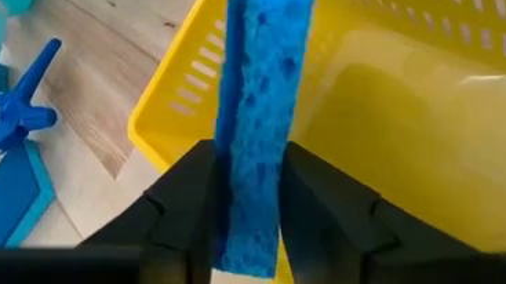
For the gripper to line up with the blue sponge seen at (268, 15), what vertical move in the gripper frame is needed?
up 36 mm

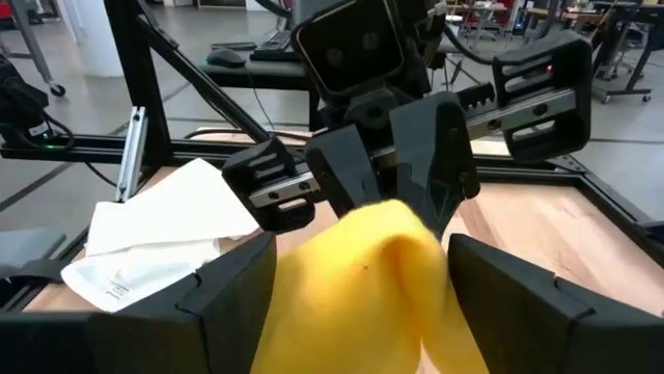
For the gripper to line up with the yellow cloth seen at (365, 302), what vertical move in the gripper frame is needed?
down 7 mm

